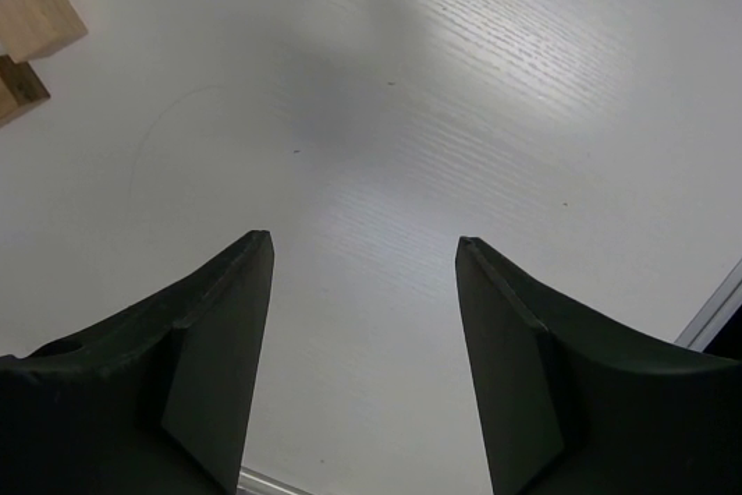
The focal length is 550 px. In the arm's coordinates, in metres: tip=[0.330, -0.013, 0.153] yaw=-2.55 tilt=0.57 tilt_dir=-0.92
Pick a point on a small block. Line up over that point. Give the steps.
Small block: pixel (35, 21)
Where the gripper would land: (373, 123)
Gap right in the picture ≈ -0.170 m
Gap up in the picture ≈ 0.059 m
Picture right, in the arm's axes = (cos(yaw), sin(yaw)) = (cos(-2.55), sin(-2.55)) = (-0.830, -0.558)
Picture up, in the arm's axes = (-sin(yaw), cos(yaw)) = (0.558, -0.830)
Move = gap right × picture right + gap up × picture up = -0.170 × (-0.830, -0.558) + 0.059 × (0.558, -0.830) = (0.174, 0.046) m
Goal = tip + move = (0.330, -0.013) + (0.174, 0.046) = (0.504, 0.033) m
Length of the move = √(0.174² + 0.046²) = 0.180 m
Lined up before the move (within 0.02 m)? 0.180 ≥ 0.02, so no
